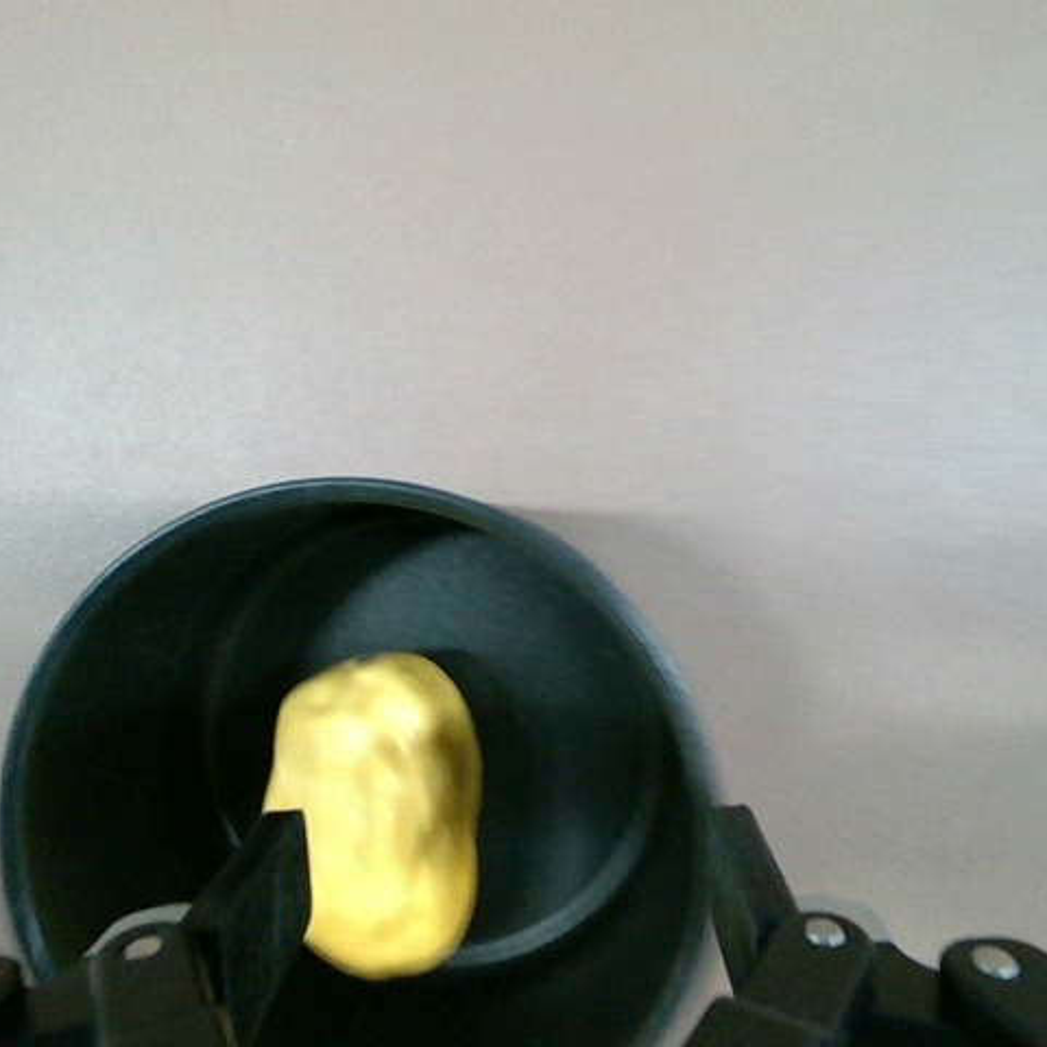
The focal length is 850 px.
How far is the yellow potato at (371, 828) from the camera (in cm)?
24.0
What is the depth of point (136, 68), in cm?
27.9
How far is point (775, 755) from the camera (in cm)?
27.1
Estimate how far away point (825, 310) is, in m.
0.266
